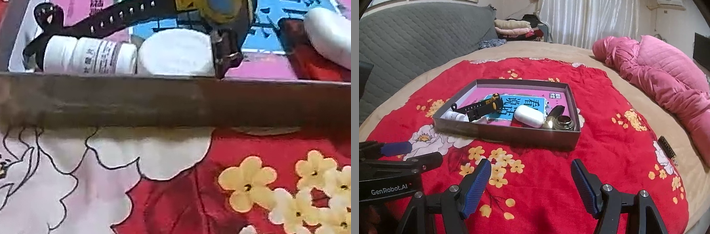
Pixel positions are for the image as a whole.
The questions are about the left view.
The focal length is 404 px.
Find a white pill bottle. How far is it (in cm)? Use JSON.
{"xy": [86, 57], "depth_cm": 20.1}
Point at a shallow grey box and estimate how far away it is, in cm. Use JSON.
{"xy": [230, 103], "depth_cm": 20.3}
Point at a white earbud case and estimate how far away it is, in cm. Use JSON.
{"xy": [345, 44], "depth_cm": 22.2}
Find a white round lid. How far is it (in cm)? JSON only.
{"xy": [174, 60], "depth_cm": 21.2}
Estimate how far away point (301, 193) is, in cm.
19.7
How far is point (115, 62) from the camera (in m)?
0.200
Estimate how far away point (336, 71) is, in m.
0.230
